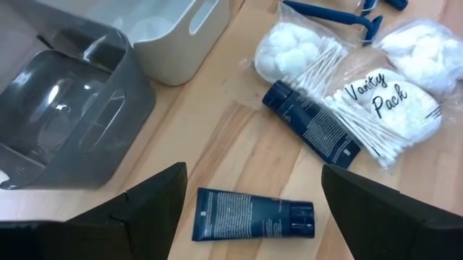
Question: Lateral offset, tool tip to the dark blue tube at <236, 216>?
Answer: Left 0.7 centimetres.

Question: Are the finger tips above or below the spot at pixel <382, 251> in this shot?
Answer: Above.

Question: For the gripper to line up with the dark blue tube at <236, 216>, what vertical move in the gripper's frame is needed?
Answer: Down 7.8 centimetres.

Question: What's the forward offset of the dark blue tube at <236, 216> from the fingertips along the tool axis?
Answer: 6.4 centimetres.

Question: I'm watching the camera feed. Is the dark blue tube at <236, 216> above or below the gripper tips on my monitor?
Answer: Below.

